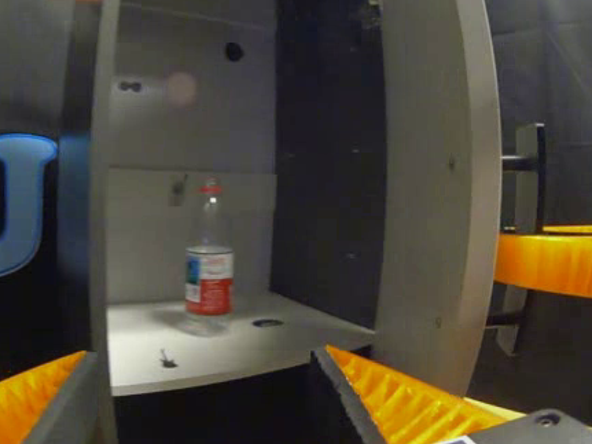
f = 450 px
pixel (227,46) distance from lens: 0.685 m
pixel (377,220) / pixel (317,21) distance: 0.366 m
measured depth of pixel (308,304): 0.711 m
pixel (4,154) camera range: 0.629 m
